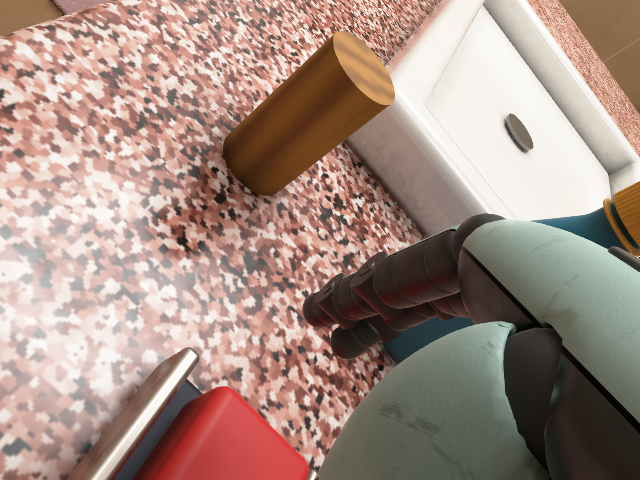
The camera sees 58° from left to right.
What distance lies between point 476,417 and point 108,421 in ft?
0.57

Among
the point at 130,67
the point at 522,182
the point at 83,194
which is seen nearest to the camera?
the point at 83,194

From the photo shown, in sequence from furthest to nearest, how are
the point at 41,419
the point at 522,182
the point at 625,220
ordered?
the point at 522,182 > the point at 625,220 > the point at 41,419

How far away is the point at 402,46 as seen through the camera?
1.889 ft

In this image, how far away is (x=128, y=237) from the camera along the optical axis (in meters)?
0.26

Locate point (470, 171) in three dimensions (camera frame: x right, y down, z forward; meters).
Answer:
(0.109, -0.049, 0.421)

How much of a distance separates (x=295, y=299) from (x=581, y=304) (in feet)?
0.79

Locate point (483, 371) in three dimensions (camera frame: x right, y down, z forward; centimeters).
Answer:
(2.1, 1.7, 7.5)

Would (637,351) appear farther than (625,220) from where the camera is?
No

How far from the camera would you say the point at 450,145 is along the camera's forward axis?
1.368ft

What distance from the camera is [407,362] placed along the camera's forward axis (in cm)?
8.5

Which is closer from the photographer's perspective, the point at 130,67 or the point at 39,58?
the point at 39,58

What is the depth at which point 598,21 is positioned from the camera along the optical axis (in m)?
2.58

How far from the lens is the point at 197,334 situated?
0.26m

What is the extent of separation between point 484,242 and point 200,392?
0.17m

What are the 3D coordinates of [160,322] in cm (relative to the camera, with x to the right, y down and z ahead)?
(-6.7, 3.5, 24.7)

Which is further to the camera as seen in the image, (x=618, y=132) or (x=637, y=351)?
(x=618, y=132)

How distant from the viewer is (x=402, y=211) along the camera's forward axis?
0.44 metres

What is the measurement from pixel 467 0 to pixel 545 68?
0.36 m

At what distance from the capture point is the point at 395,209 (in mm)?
434

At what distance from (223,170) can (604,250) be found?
251 millimetres

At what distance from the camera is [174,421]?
21.1 centimetres

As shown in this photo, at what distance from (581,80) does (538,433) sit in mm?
1011
